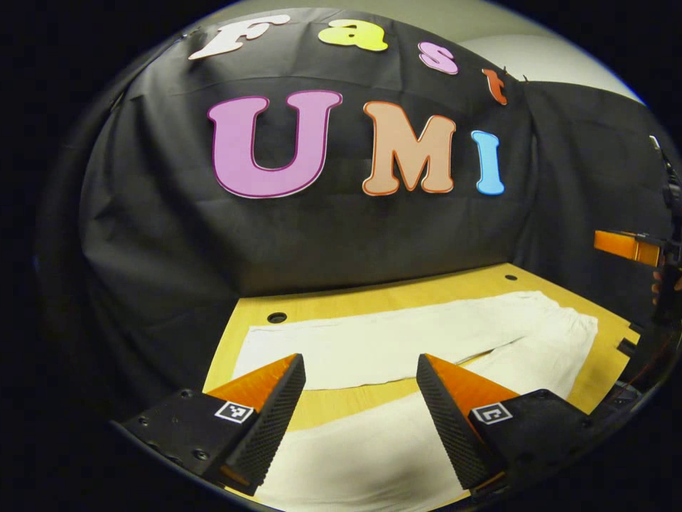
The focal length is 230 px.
[INFO] camera-to-white trousers at x=393, y=341 distance: 40 cm
[INFO] direct distance the wooden table at x=408, y=288–the white trousers at x=393, y=341: 25 cm
[INFO] camera proximity the wooden table at x=408, y=288 vs the surface at x=244, y=220: the surface at x=244, y=220
[INFO] the surface at x=217, y=162 vs the surface at x=343, y=259 farther: the surface at x=343, y=259
